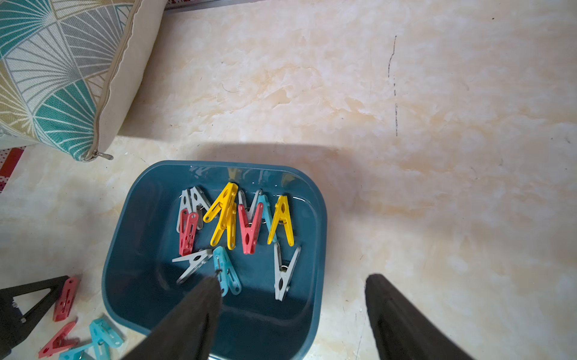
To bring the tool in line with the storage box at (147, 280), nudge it left.
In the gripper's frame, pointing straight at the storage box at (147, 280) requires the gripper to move down.
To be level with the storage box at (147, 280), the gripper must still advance 4.3in.
